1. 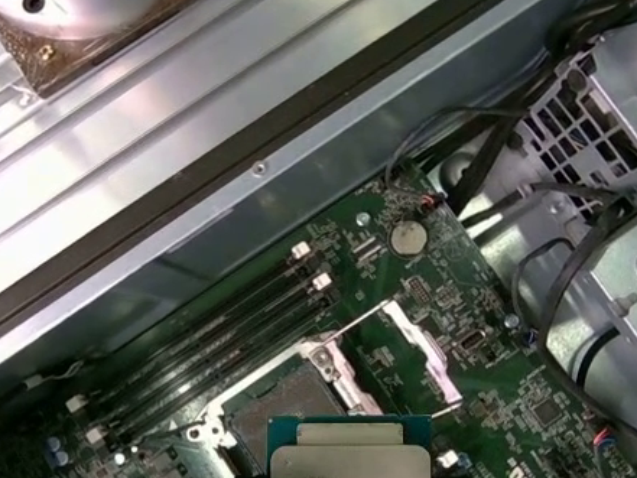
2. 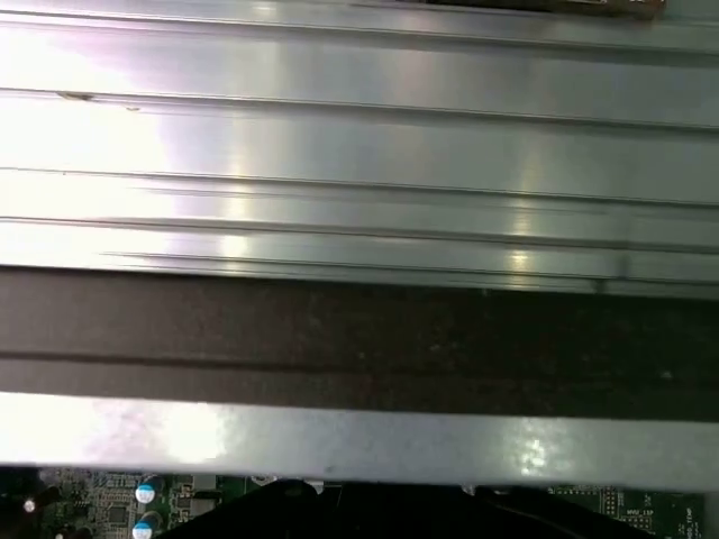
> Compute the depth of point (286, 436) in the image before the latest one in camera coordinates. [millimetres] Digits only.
146
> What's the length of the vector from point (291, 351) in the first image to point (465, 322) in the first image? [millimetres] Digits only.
99
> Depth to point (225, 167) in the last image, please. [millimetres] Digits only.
225
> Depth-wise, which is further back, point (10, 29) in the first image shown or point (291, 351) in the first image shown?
point (10, 29) in the first image shown
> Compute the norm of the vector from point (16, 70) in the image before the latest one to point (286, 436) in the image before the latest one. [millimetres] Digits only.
337
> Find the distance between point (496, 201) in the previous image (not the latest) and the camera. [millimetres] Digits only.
346
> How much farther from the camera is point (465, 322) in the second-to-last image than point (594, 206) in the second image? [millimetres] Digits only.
95
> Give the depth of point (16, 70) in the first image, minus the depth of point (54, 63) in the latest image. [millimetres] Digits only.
154
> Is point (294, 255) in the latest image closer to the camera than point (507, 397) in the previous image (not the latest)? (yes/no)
Yes
